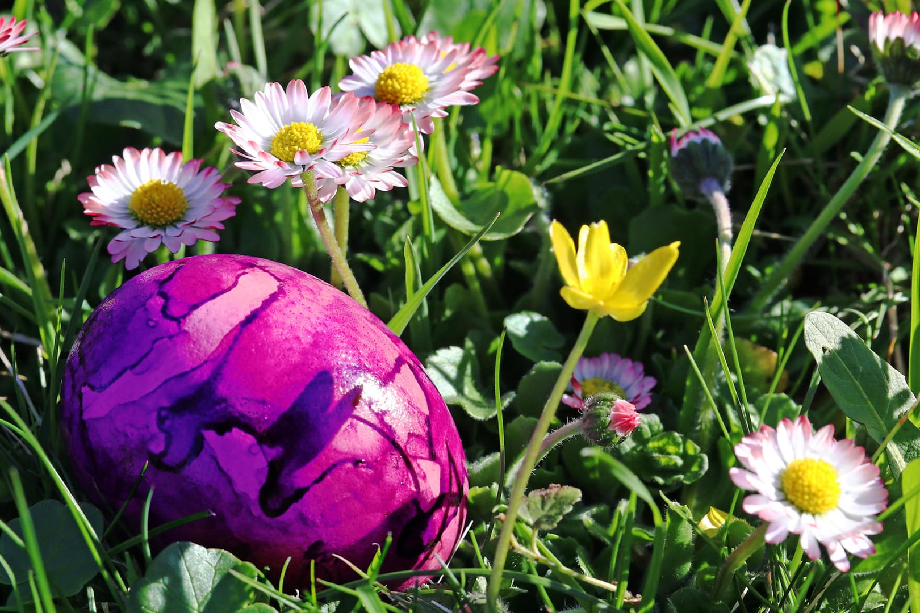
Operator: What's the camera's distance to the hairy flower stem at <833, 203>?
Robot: Seen from the camera, the hairy flower stem at <833, 203> lies at a depth of 8.6 inches.
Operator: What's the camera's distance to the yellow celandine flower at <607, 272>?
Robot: Seen from the camera, the yellow celandine flower at <607, 272> lies at a depth of 6.4 inches.
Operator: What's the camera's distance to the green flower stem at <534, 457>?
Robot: Seen from the camera, the green flower stem at <534, 457> lies at a depth of 6.5 inches.
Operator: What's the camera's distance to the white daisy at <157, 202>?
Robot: Seen from the camera, the white daisy at <157, 202> lies at a depth of 8.2 inches.
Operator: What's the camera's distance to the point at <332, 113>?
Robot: Seen from the camera, the point at <332, 113> lies at a depth of 7.8 inches.
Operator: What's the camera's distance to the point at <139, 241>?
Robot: Seen from the camera, the point at <139, 241> lies at a depth of 8.1 inches.
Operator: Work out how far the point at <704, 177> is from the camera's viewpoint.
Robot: The distance between the lens and the point at <704, 177> is 8.9 inches.
